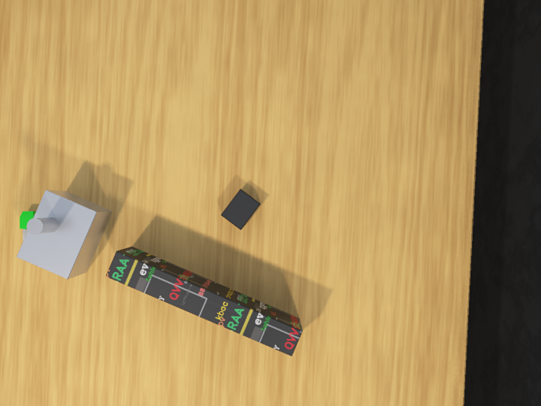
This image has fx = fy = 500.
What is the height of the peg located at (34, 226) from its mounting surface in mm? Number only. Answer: 34
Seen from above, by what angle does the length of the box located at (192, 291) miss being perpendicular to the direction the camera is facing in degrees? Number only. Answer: 23
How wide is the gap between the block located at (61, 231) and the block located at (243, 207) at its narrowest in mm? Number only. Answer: 115
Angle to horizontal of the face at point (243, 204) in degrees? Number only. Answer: 0
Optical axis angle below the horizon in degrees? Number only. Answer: 90
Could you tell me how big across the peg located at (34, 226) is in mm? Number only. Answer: 14
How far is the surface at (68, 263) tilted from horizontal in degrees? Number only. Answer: 1
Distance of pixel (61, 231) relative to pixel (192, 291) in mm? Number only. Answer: 139
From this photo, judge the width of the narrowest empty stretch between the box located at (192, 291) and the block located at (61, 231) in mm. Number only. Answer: 33
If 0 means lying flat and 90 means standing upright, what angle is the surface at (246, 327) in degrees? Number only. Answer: 0
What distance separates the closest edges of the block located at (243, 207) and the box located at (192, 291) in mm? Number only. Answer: 62
